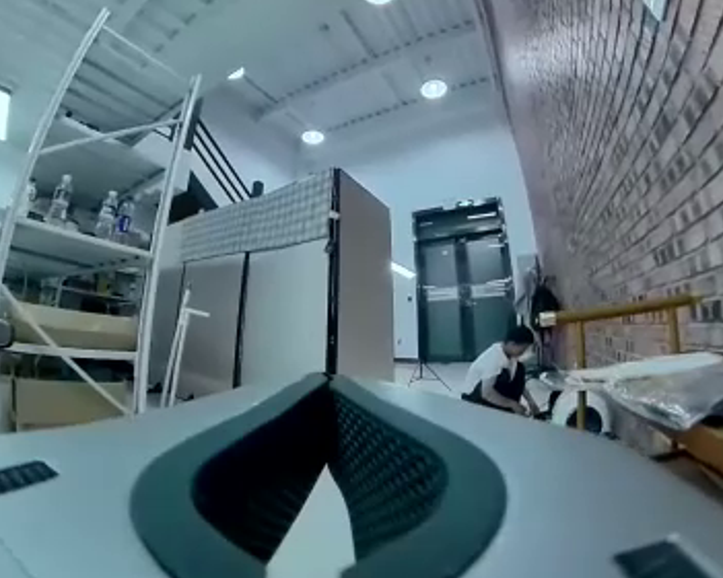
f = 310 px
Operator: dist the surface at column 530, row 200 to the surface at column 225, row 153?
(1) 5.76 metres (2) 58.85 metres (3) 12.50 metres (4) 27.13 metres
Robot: (1)
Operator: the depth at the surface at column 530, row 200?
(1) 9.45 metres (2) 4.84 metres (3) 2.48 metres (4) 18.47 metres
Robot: (2)
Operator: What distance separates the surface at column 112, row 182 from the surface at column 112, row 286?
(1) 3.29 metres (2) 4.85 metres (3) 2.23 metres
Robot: (1)
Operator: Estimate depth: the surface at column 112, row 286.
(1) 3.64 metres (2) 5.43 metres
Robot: (1)
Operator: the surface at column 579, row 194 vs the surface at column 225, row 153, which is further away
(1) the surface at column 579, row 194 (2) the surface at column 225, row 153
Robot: (2)
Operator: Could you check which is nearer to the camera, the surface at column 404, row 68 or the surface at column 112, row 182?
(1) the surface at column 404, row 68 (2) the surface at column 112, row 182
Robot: (2)
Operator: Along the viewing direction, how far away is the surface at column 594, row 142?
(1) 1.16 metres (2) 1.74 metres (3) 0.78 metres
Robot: (1)
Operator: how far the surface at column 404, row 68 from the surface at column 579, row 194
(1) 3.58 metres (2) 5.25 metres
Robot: (2)
